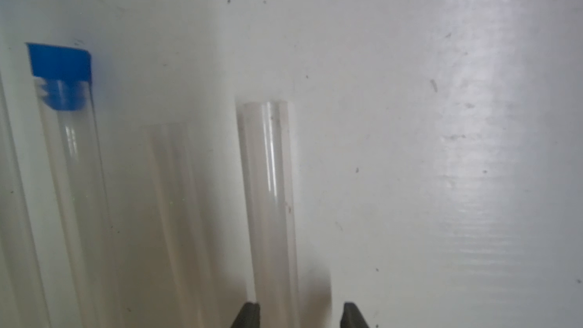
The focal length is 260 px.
Query: Give me the fingertip distance to the tube at column 263, row 118.
1: 1 in
2: 6 in
3: 12 in
4: 3 in
Result: 4
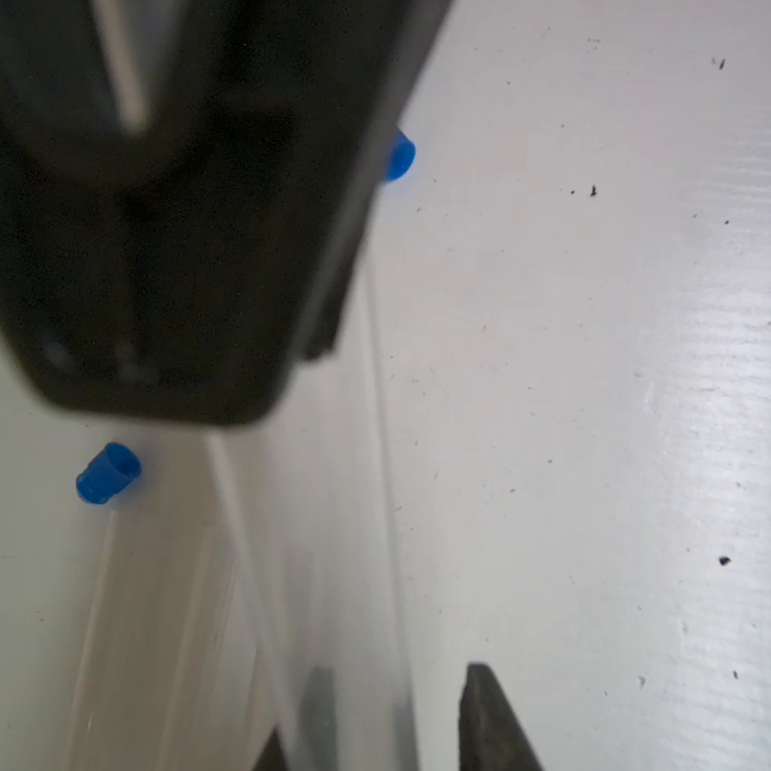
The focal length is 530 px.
Query: Give me the fingertip distance to the blue stopper at column 111, row 470.
1: 3 in
2: 2 in
3: 6 in
4: 4 in
Result: 3
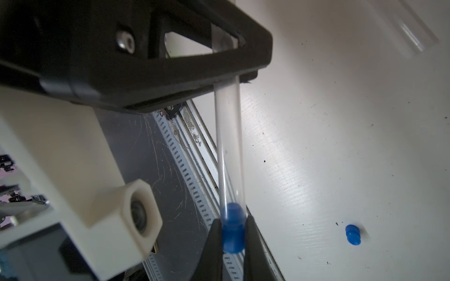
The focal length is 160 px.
Query: Give me the fingertip distance to the blue stopper at column 352, row 230.
1: 4 in
2: 15 in
3: 2 in
4: 8 in
Result: 4
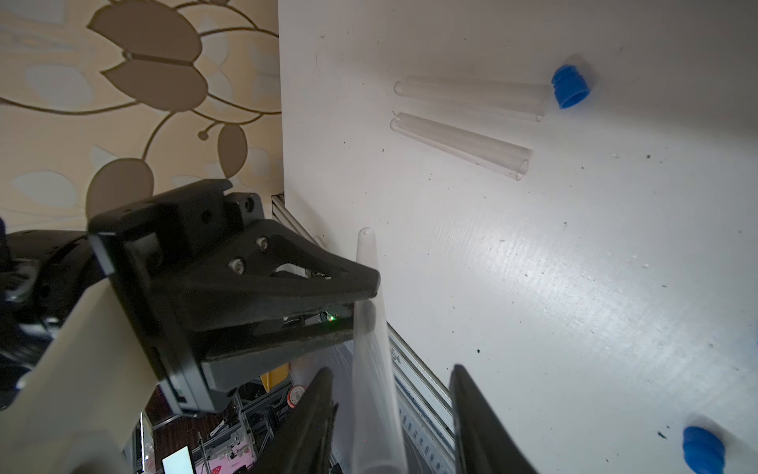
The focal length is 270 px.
Query: Give me the fingertip distance to the tube at column 501, row 157.
1: 12 in
2: 7 in
Result: 2
